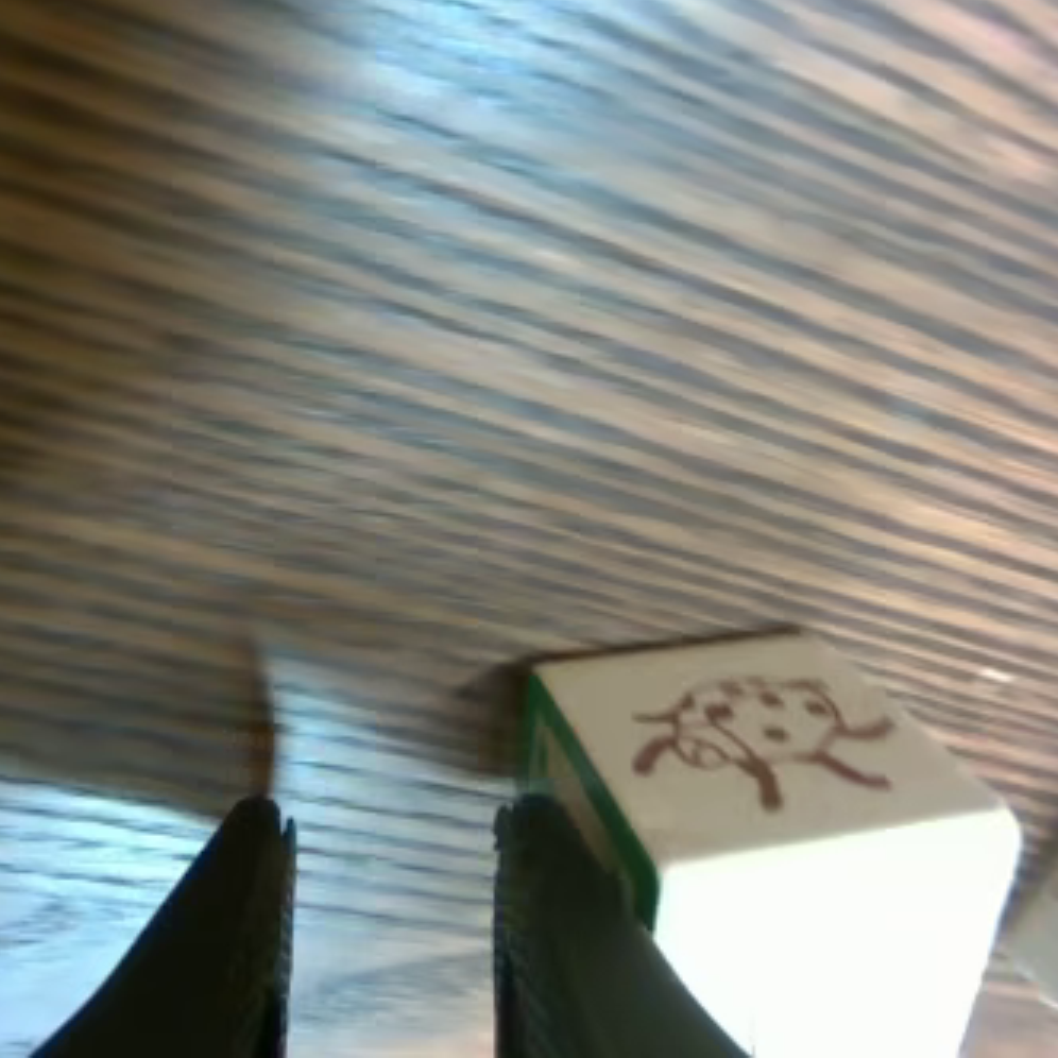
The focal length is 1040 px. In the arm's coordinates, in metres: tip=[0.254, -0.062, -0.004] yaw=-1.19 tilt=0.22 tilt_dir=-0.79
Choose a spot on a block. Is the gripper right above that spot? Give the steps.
Block: at (791, 823)
Where the gripper would land: (355, 799)
Offset right in the picture ≈ 0.030 m
Offset up in the picture ≈ 0.013 m (measured parallel to the ground, though from here the point appears below the landing spot)
Picture right, in the arm's axes = (cos(yaw), sin(yaw)) = (cos(-1.19), sin(-1.19)) = (0.372, -0.928)
Picture up, in the arm's axes = (-sin(yaw), cos(yaw)) = (0.928, 0.372)
Move = offset right × picture right + offset up × picture up = 0.030 × (0.372, -0.928) + 0.013 × (0.928, 0.372) = (0.023, -0.023) m
New position = tip + move = (0.254, -0.062) + (0.023, -0.023) = (0.277, -0.085) m
Distance to move = √(0.023² + (-0.023)²) = 0.033 m
Lined up (within 0.02 m)? 0.033 ≥ 0.02, so no
